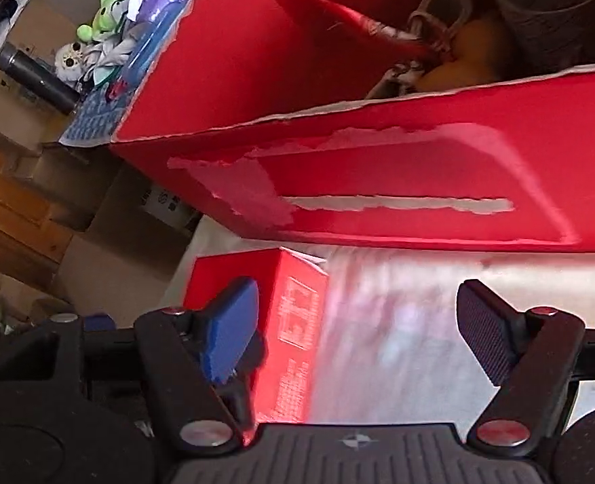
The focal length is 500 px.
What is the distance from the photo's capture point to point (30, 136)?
1.119 meters

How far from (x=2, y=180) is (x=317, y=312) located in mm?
2462

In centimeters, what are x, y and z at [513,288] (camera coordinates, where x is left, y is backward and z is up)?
(-10.4, -23.1, -2.5)

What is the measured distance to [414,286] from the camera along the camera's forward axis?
0.886ft

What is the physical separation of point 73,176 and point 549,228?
125.5 centimetres

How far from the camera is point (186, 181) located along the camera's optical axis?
295 mm

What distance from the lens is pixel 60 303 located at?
2101 millimetres

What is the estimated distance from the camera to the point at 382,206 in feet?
0.770

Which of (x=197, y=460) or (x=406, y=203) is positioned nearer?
(x=197, y=460)

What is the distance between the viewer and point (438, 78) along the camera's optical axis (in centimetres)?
24.5

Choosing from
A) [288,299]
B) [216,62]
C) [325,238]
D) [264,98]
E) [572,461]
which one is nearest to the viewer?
[572,461]

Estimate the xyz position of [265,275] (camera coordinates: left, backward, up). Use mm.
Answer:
(18, -281, -19)

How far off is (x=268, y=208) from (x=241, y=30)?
16.2 centimetres

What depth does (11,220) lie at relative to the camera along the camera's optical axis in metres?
2.278

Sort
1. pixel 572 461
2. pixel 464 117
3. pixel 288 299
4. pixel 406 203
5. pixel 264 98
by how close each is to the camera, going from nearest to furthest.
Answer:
pixel 572 461 < pixel 464 117 < pixel 406 203 < pixel 288 299 < pixel 264 98

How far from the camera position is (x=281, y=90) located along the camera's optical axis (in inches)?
15.73

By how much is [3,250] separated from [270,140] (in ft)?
8.305

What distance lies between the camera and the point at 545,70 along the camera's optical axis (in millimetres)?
248

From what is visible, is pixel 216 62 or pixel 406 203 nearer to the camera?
pixel 406 203

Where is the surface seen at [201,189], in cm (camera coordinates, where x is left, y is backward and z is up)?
(5.8, -30.0, 3.0)

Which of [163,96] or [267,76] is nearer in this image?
[163,96]

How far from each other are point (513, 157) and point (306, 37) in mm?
303

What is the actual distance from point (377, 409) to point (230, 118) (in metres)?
0.227
